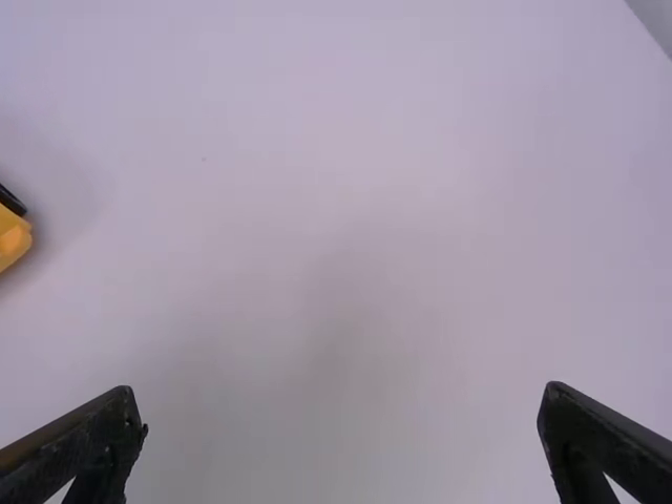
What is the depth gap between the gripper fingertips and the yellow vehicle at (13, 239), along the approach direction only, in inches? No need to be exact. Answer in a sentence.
Measured along the approach axis, the fingertips are short of the yellow vehicle at (13, 239) by 2 inches.

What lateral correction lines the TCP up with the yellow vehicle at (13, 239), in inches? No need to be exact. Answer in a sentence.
Seen from the wrist camera, the yellow vehicle at (13, 239) is offset from the fingertips by 4 inches left.

